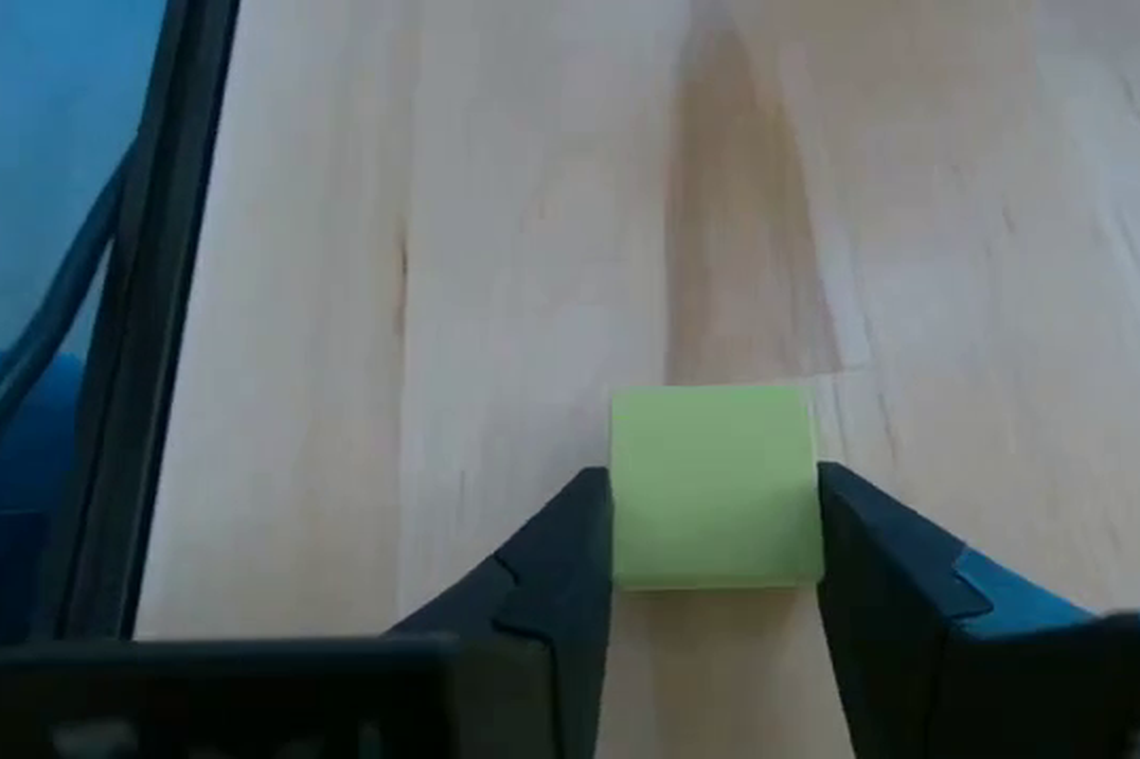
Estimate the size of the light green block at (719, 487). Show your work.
Actual size ≈ 2.9 cm
Edges: (613, 490), (814, 485)
Size in the image = √((814 - 613)² + (490 - 485)²) = 201 px
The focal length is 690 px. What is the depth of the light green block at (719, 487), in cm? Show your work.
Depth = focal length × actual size / size in the image = 690 × 2.9 / 201 = 10.0 cm
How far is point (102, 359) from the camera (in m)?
0.137
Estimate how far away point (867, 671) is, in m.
0.077
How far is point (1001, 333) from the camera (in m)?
0.115
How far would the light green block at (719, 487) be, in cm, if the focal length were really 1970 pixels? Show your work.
Depth = focal length × actual size / size in the image = 1970 × 2.9 / 201 = 28.4 cm
